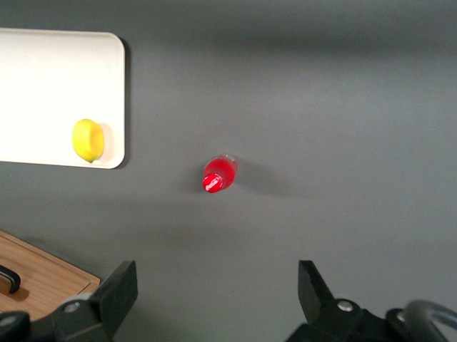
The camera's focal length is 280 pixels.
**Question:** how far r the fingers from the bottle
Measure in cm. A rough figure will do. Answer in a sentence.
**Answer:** The distance from the fingertips to the bottle is 29 cm.

